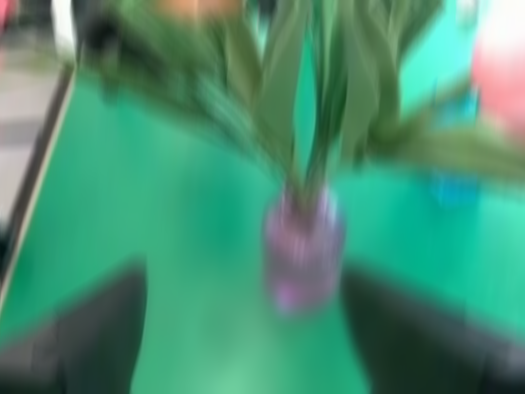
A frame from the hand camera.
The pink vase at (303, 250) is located 170 millimetres from the end effector's fingertips.
